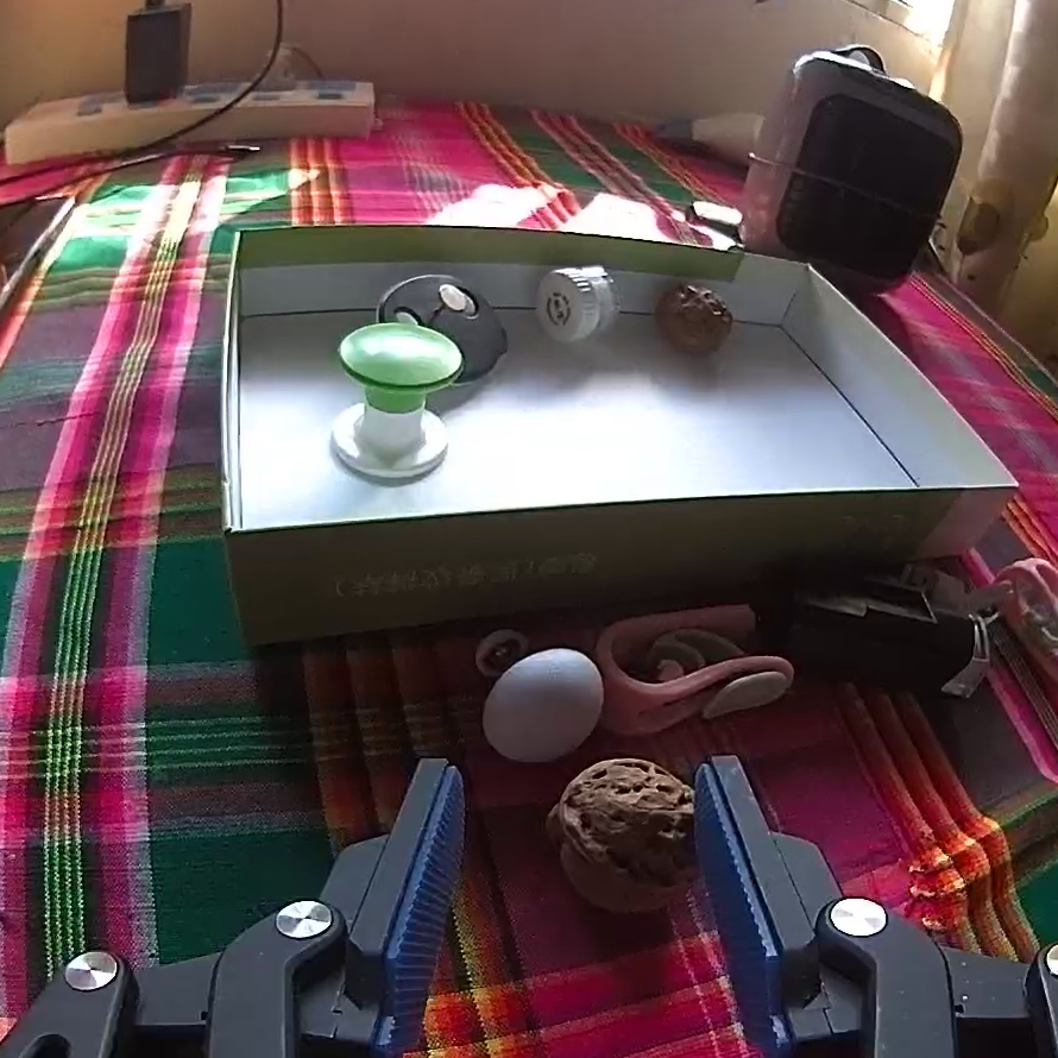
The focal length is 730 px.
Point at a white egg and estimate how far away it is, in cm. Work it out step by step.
Position in the image: (543, 703)
Endpoints: (484, 706), (603, 706)
Size in pixels = 603 - 484 = 119 px
Actual size: about 2.4 cm
Depth = focal length * actual size / size in pixels = 730 * 2.4 / 119 = 14.7 cm
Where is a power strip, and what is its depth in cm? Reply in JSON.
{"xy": [199, 118], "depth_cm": 34.2}
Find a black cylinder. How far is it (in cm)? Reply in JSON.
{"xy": [888, 635], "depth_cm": 17.8}
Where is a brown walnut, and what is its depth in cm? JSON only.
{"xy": [623, 831], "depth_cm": 12.2}
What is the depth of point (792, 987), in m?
0.070
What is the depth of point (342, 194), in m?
0.321
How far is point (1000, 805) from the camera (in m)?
0.174
